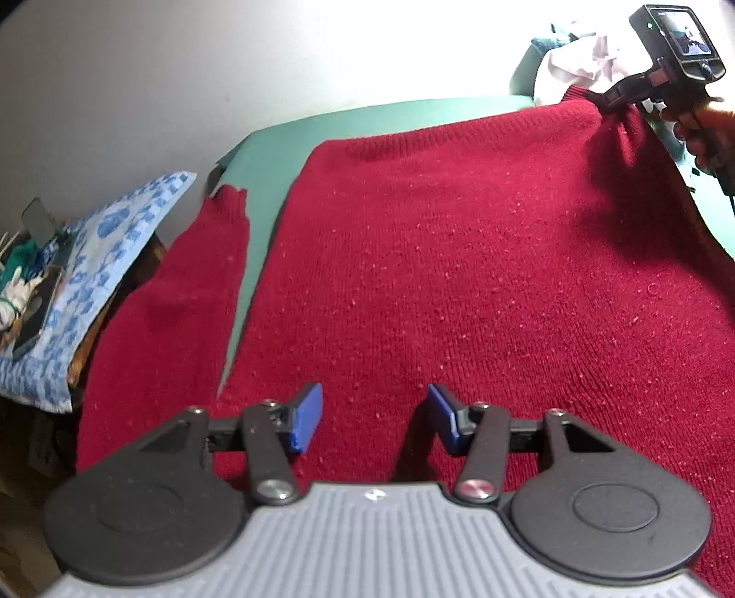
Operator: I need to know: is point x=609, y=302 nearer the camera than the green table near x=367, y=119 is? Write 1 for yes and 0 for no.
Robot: 1
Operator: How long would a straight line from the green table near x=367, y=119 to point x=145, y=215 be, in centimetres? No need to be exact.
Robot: 38 cm
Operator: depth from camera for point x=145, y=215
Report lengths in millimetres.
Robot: 424 mm
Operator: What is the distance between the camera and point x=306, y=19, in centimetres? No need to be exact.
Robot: 42 cm
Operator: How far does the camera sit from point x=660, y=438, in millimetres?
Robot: 126 mm
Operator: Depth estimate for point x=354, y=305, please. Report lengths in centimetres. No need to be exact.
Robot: 22 cm
